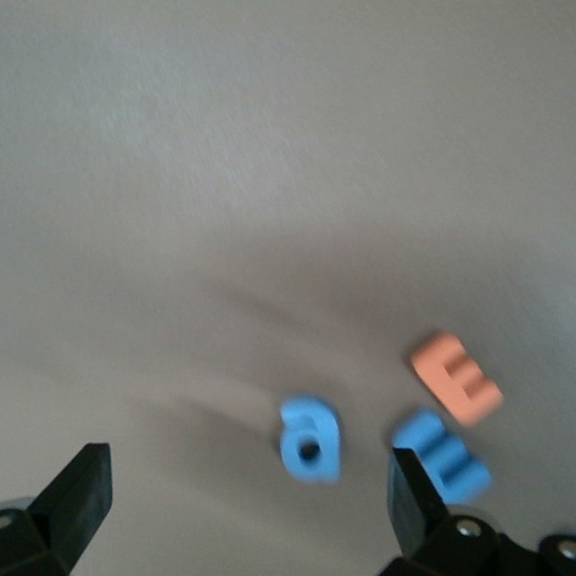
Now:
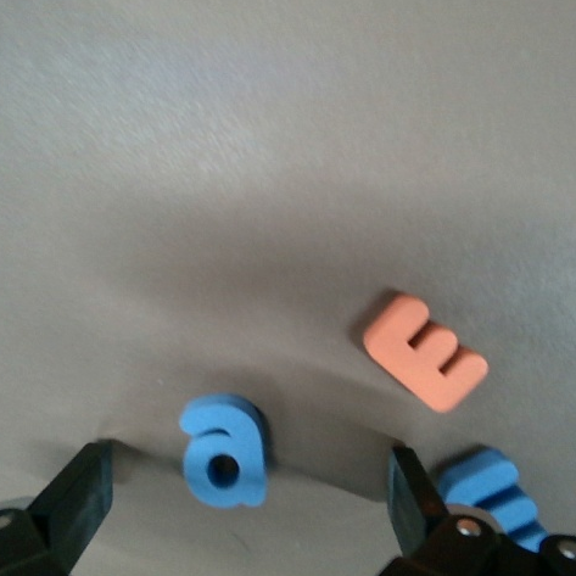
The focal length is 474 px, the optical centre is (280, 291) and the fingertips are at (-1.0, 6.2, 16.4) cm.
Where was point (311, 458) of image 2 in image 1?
[372, 452]
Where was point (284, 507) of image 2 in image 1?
[352, 487]
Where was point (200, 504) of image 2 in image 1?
[291, 478]
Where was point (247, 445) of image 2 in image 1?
[327, 436]
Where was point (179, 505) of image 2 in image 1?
[274, 478]
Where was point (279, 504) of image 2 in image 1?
[349, 484]
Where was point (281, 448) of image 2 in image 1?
[352, 442]
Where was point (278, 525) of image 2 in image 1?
[346, 500]
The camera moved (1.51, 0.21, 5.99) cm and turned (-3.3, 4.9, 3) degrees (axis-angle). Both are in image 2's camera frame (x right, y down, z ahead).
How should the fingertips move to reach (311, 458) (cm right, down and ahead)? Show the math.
Match in image 1: (372, 452)
Lens distortion: small
Without the rotation = (372, 452) rotated by (3.3, -4.9, -3) degrees = (337, 416)
Disparity in y = 416 - 458 = -42 px
Pixels from centre = 416 - 291 = 125 px
Depth = (focal length * move down - pixels from centre * move ahead) / disparity = (474 * 0.21 - 125 * 5.99) / (-42) = (99.54 - 748.75) / (-42) = -649.21 / (-42) = 15.5 cm
Right of the camera = (x - centre x) * depth / focal length = (311 - 280) * 15.5 / 474 = 1.0 cm
Down from the camera = (y - centre y) * depth / focal length = (458 - 291) * 15.5 / 474 = 5.5 cm
Offset = (right, down, depth) - fingertips = (1.0, 5.5, 15.5) - (-1.0, 6.2, 16.4) = (2.0, -0.7, -0.9) cm
Would closing now pinch that exact spot? maybe
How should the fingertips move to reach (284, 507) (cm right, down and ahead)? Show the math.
Match in image 1: (352, 487)
Lens distortion: small
Without the rotation = (352, 487) rotated by (3.3, -4.9, -3) degrees = (319, 451)
Disparity in y = 451 - 507 = -56 px
Pixels from centre = 451 - 291 = 160 px
Depth = (focal length * move down - pixels from centre * move ahead) / disparity = (474 * 0.21 - 160 * 5.99) / (-56) = (99.54 - 958.4) / (-56) = -858.86 / (-56) = 15.3 cm
Right of the camera = (x - centre x) * depth / focal length = (284 - 280) * 15.3 / 474 = 0.1 cm
Down from the camera = (y - centre y) * depth / focal length = (507 - 291) * 15.3 / 474 = 7.0 cm
Offset = (right, down, depth) - fingertips = (0.1, 7.0, 15.3) - (-1.0, 6.2, 16.4) = (1.1, 0.8, -1.1) cm
Would closing now pinch that exact spot? yes
